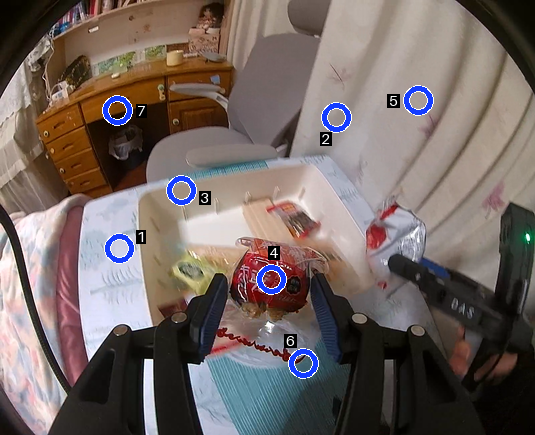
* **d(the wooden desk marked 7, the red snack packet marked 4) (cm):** 114.2
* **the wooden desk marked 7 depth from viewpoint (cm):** 70.9
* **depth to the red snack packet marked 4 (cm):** 10.2
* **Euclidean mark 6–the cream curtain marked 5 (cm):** 48.4
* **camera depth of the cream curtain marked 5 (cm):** 24.8
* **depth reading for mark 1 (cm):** 28.7
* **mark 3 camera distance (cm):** 28.8
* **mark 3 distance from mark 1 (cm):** 15.4
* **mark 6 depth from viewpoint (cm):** 24.5
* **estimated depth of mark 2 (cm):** 43.9
